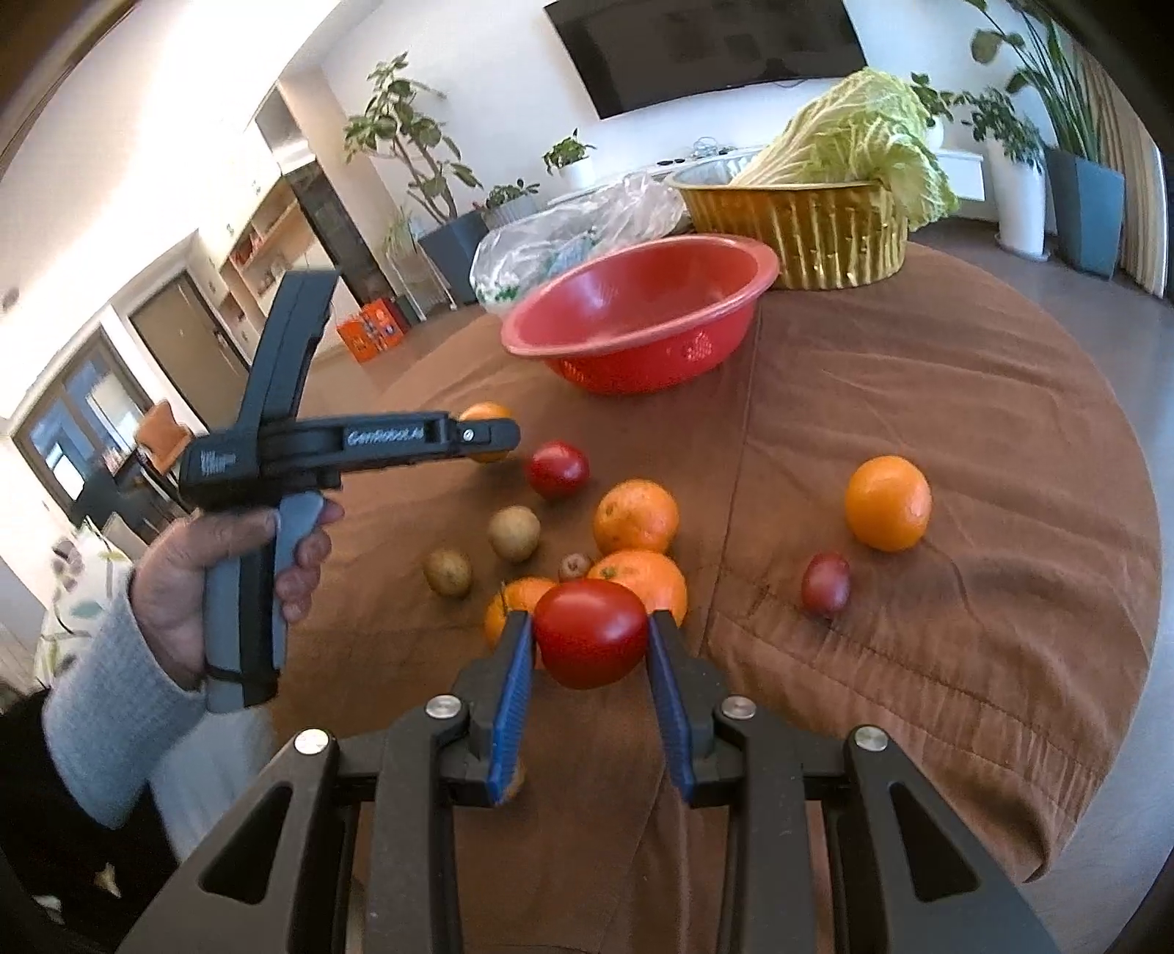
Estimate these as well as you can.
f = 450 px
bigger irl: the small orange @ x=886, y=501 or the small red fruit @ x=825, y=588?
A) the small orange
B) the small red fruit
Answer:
A
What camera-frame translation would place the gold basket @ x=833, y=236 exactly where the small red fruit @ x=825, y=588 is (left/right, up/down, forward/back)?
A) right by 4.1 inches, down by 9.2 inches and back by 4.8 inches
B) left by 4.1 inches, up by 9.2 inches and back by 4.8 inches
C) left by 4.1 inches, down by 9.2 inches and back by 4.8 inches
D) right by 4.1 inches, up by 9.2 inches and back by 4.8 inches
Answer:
C
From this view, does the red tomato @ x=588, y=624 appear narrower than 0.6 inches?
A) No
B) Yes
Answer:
A
